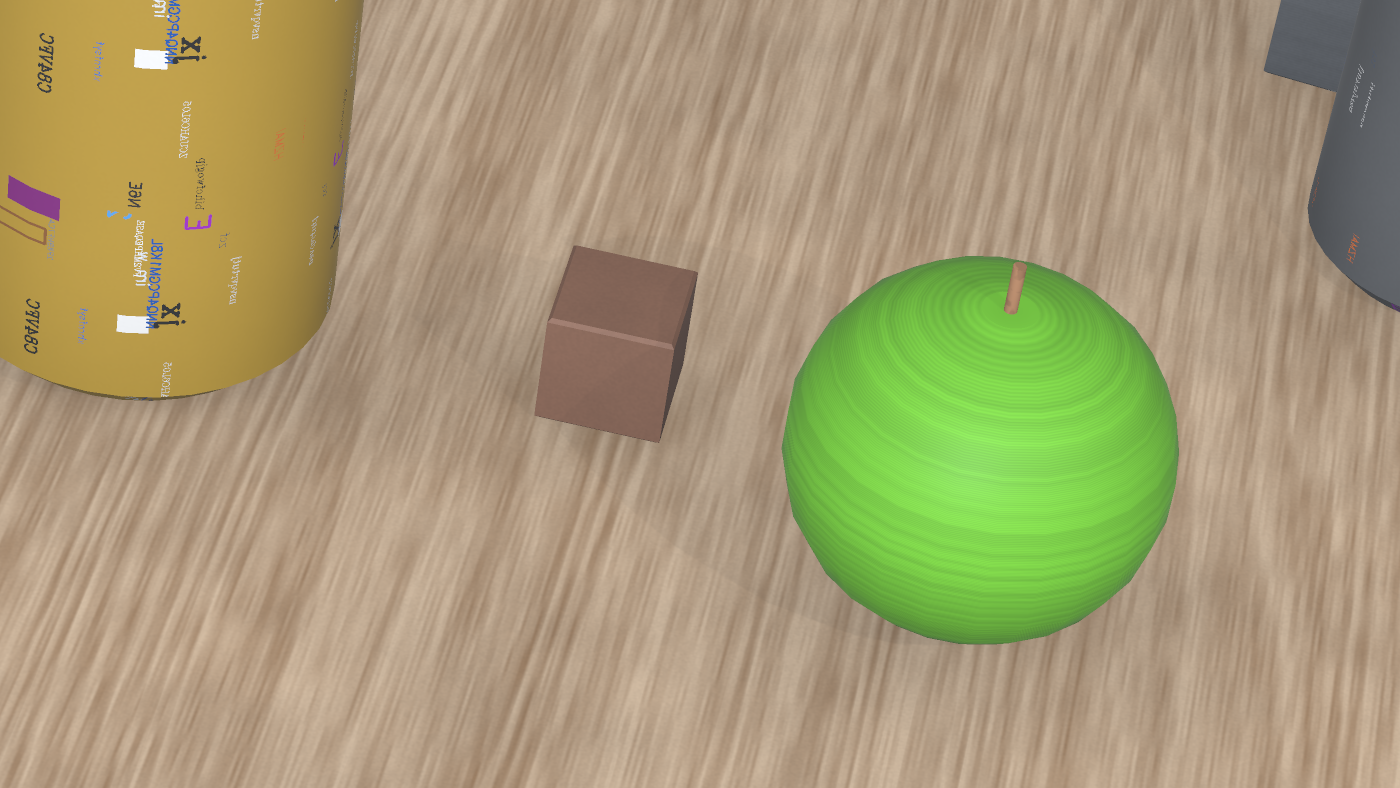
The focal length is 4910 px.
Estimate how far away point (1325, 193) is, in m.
1.010
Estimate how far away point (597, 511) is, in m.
0.932
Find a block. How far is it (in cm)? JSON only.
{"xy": [615, 343], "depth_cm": 93.5}
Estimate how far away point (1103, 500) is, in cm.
87.9
